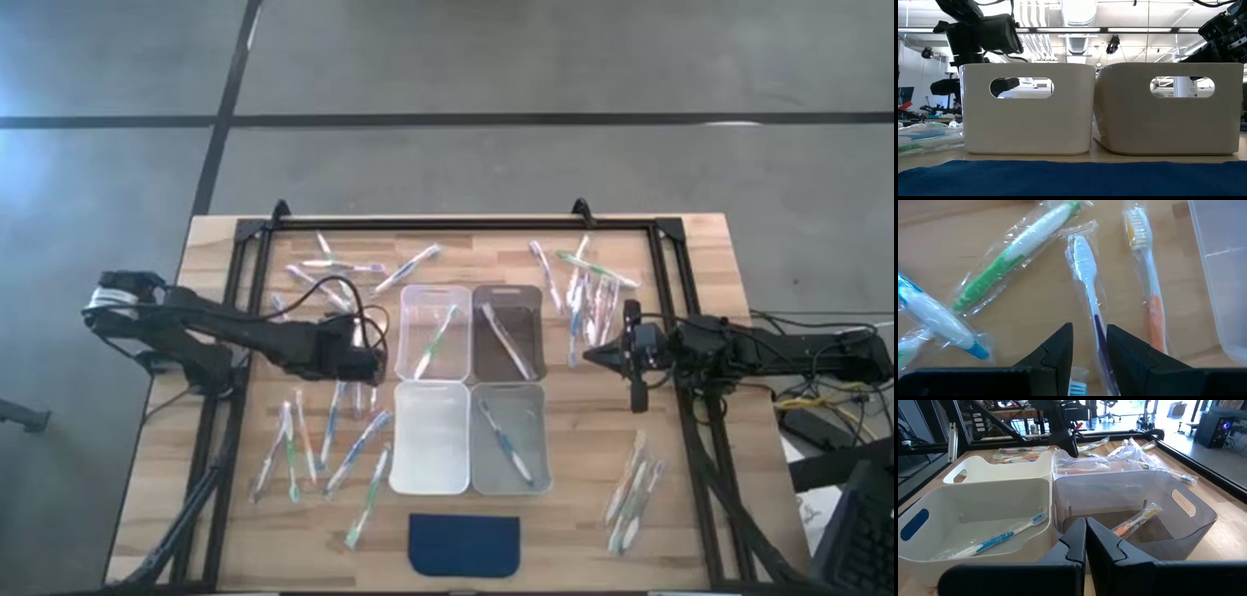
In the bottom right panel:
- Seen from the camera, which is farther off, the smoky bin at column 1181, row 503 or the spot at column 918, row 440?
- The spot at column 918, row 440
- what depth is the white bin at column 980, row 513 at
Roughly is fine.
- Approximately 33 cm
- Give the depth of the spot at column 940, row 521 relative to the camera. Roughly is fine.
- Approximately 29 cm
